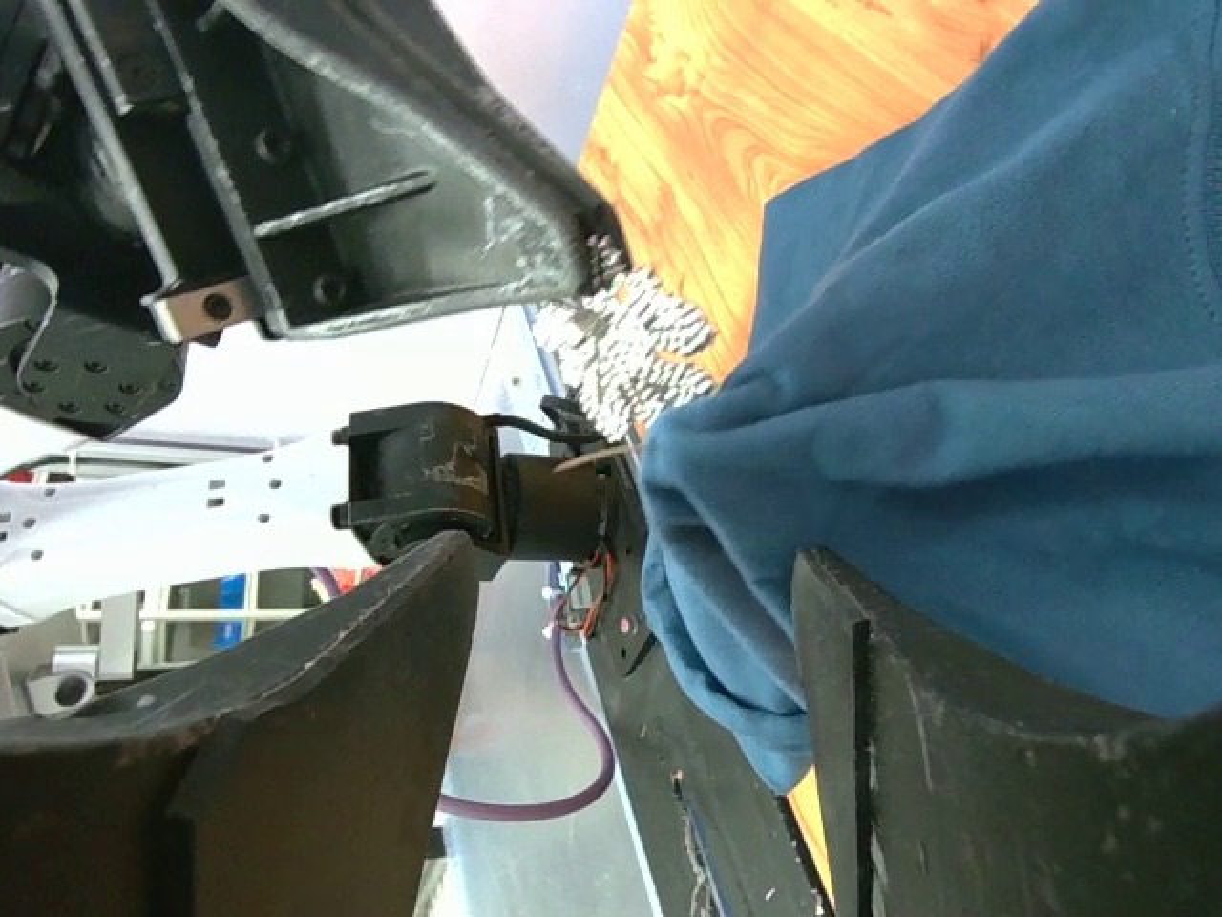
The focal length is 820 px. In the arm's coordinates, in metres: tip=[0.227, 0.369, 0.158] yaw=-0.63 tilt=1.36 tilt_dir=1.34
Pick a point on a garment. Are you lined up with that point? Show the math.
Garment: at (1096, 249)
Going straight down, the gripper lands at: (1117, 582)
Error right in the picture ≈ 0.050 m (measured in the arm's xy plane; from this camera angle, the point appears left of the landing spot)
Error up in the picture ≈ 0.056 m
Picture right, in the arm's axes = (cos(yaw), sin(yaw)) = (cos(-0.63), sin(-0.63)) = (0.808, -0.589)
Picture up, in the arm's axes = (-sin(yaw), cos(yaw)) = (0.589, 0.808)
Move = error right · picture right + error up · picture up = 0.050 · (0.808, -0.589) + 0.056 · (0.589, 0.808) = (0.073, 0.016) m
New position = tip + move = (0.227, 0.369) + (0.073, 0.016) = (0.300, 0.385) m
Distance to move = √(0.073² + 0.016²) = 0.075 m
Lined up (within 0.02 m)? 0.075 ≥ 0.02, so no
